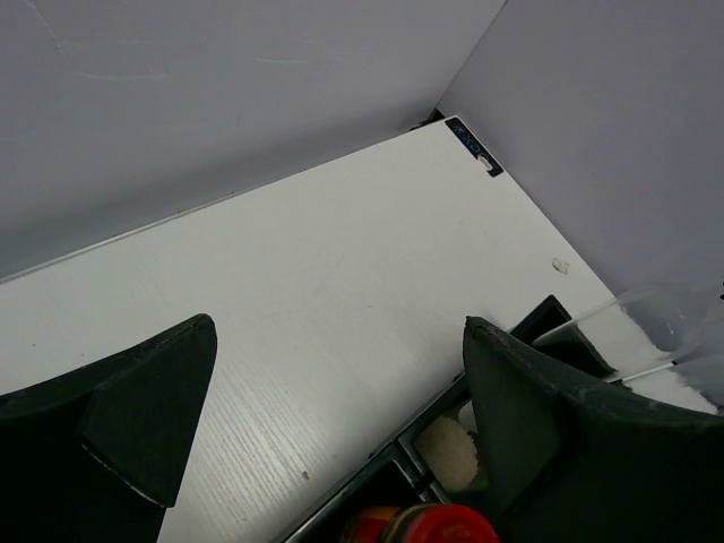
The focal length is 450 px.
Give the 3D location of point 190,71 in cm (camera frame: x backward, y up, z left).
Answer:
(-33.2, 15.4, 12.3)

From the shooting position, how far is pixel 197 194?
45.8cm

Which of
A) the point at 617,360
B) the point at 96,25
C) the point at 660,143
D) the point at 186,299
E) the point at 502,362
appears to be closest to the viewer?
the point at 502,362

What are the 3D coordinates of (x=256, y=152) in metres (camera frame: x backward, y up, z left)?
(-0.471, 0.131, 0.103)

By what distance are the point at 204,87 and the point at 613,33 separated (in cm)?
45.9

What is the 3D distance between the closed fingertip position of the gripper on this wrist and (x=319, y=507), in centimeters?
17.7

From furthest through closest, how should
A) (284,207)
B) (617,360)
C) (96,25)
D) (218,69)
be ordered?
(284,207) > (218,69) > (617,360) > (96,25)

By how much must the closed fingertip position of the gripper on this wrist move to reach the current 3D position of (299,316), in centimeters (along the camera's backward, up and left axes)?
(-26.3, -2.1, 4.5)

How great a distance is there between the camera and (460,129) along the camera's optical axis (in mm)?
655

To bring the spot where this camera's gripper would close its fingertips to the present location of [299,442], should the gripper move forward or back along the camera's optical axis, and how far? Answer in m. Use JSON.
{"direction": "forward", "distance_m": 0.210}

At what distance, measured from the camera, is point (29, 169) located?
0.309 m

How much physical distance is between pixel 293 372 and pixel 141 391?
294mm

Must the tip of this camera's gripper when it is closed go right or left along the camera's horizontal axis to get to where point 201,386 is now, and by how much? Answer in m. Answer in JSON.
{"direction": "left", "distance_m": 0.041}

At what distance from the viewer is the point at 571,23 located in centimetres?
52.1

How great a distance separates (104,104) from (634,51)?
542mm

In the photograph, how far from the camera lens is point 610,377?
13.23 inches

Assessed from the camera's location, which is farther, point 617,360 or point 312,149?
point 312,149

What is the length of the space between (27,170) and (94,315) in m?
0.114

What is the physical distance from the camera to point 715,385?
1.995 ft

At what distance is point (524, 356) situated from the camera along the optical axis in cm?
10.4

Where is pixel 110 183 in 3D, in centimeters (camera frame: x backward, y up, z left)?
(-37.0, 7.7, 20.4)

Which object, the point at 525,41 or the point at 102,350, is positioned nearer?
the point at 102,350

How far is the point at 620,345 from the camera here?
315mm

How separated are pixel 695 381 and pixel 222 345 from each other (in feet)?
2.143

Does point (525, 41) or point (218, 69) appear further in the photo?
point (525, 41)

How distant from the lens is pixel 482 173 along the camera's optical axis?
62.6cm

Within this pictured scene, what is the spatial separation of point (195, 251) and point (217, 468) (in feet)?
0.612
